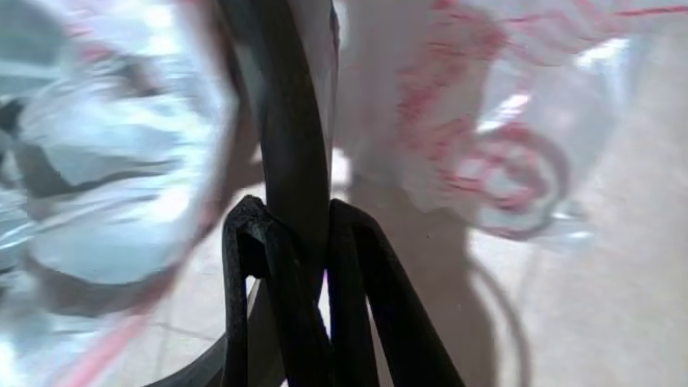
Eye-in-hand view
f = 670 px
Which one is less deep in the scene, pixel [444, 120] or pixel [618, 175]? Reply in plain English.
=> pixel [444, 120]
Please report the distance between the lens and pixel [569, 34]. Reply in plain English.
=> Roughly 35.7 cm from the viewpoint.
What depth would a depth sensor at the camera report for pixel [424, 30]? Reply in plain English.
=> Maybe 43.3 cm.
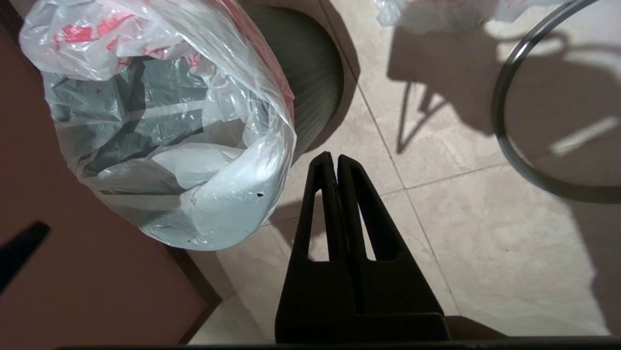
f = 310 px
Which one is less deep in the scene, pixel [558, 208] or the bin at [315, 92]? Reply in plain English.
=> the bin at [315, 92]
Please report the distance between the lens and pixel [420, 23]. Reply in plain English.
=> Roughly 36.8 cm from the viewpoint.
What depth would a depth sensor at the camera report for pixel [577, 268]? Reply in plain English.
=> Maybe 45.7 cm.
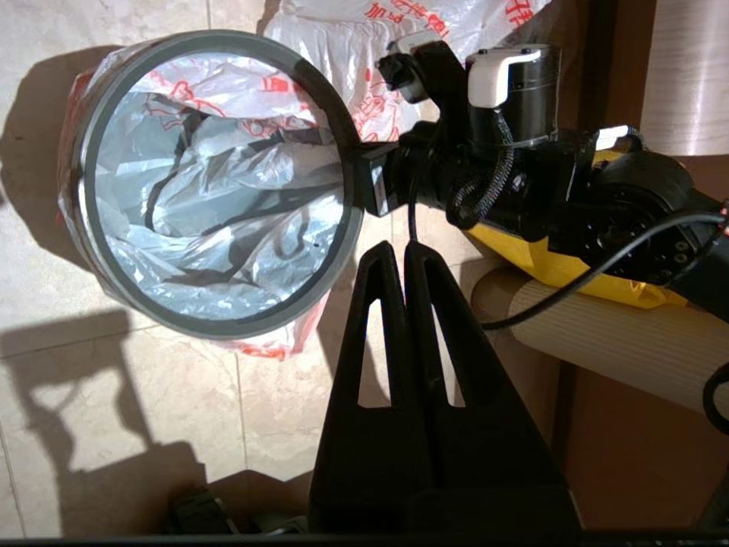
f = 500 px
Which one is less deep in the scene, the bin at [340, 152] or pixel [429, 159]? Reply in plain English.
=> pixel [429, 159]
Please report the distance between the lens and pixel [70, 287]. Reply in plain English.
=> Roughly 61.7 cm from the viewpoint.
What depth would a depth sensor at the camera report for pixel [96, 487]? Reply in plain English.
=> Maybe 67.8 cm.
